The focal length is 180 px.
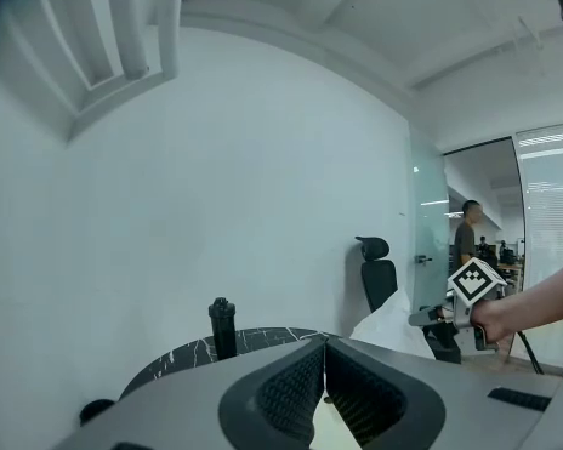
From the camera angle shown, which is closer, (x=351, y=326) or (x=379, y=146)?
(x=351, y=326)

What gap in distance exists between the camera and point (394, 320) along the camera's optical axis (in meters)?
0.300

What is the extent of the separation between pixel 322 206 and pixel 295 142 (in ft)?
1.459

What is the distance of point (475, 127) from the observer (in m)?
1.405

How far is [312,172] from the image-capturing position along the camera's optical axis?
116.2cm

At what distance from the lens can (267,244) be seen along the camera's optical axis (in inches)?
40.12

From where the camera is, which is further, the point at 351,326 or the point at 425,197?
the point at 425,197

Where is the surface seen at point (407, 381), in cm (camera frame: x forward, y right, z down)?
(4.3, 4.5, 6.0)

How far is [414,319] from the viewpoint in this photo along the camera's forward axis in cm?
27.7

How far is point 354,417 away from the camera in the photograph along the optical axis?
56mm

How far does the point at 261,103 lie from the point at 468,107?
263.6 centimetres

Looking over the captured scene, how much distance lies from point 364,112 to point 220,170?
1.315 metres

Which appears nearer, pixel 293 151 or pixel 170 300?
pixel 170 300

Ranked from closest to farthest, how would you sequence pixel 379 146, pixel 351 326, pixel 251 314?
pixel 251 314
pixel 351 326
pixel 379 146

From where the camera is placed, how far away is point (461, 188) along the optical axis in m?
2.398

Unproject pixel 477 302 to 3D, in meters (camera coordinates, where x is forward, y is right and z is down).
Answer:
(0.166, 0.305, 0.116)

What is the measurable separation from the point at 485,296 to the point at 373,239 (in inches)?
40.08

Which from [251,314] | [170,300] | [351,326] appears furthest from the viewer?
[351,326]

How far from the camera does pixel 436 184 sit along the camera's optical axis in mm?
1698

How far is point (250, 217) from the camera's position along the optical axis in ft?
3.301

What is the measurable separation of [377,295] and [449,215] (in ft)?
6.120

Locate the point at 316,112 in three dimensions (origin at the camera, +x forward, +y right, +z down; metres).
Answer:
(1.224, 0.211, -0.816)

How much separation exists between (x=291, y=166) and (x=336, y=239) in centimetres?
54.8
